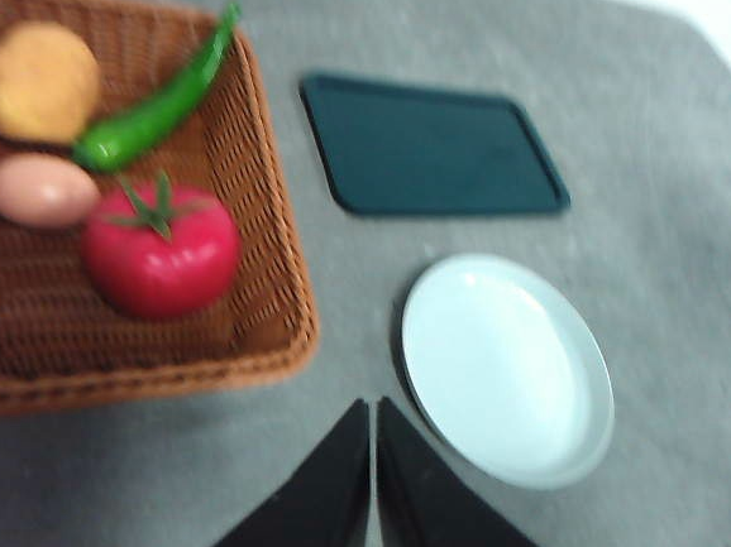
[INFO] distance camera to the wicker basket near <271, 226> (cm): 36.1
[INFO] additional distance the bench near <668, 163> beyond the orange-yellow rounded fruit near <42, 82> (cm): 39.3
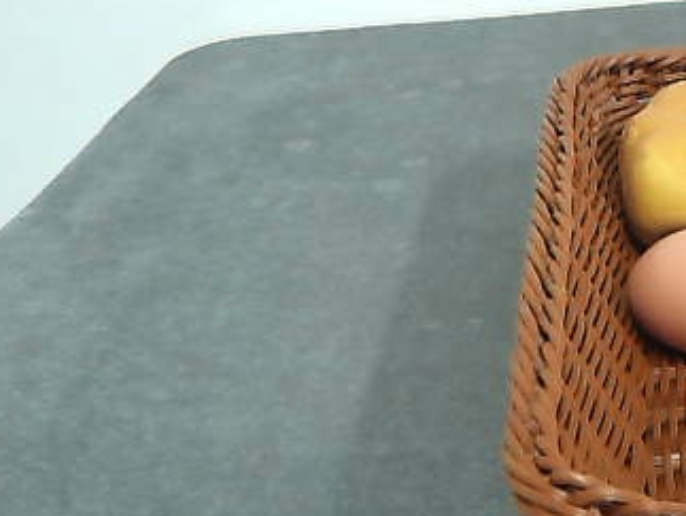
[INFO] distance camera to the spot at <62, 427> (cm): 35.6
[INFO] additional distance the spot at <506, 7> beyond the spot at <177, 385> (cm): 33.8
